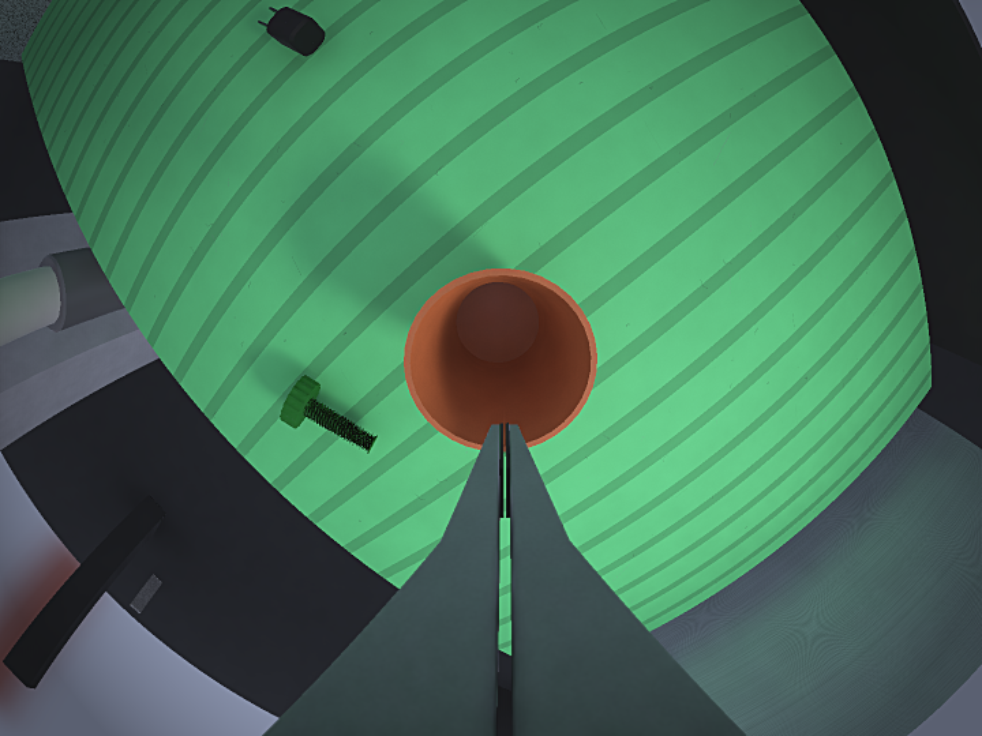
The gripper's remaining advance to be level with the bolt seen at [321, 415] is 124 millimeters.
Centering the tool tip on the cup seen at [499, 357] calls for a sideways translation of 2 millimeters to the left.
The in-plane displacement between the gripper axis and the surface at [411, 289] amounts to 62 millimeters to the left and 25 millimeters up.
